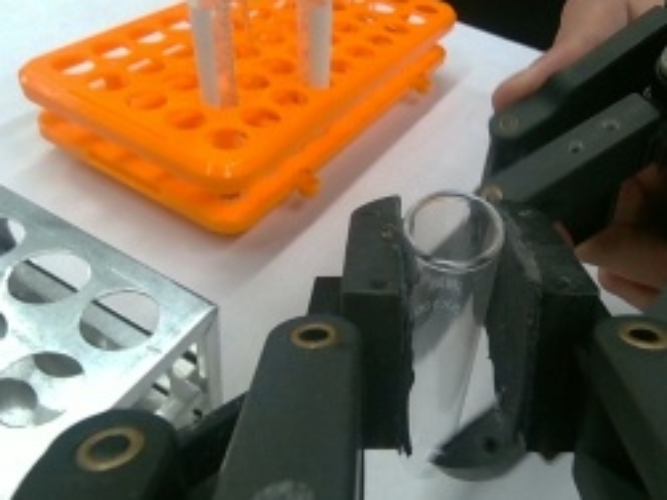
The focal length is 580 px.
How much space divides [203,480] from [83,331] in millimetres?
86

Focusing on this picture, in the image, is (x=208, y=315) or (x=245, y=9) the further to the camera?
(x=245, y=9)

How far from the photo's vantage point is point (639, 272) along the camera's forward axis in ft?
0.545

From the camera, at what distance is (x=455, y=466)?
3.72 inches

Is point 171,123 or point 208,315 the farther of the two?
point 171,123

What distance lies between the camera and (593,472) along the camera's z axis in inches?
2.93

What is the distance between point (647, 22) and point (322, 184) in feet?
0.622

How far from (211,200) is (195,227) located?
0.97 inches

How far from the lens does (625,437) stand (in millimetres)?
61

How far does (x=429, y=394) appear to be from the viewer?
9.9 centimetres

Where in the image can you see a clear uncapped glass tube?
(453, 307)

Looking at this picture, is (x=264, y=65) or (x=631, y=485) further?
(x=264, y=65)

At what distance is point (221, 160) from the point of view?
0.769 ft

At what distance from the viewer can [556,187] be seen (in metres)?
0.140

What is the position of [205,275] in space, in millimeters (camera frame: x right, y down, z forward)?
(-55, 11, 257)

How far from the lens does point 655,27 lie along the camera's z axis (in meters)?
0.140

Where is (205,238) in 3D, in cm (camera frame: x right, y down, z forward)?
(-5.8, -0.6, 27.2)

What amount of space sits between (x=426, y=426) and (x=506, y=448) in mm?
14
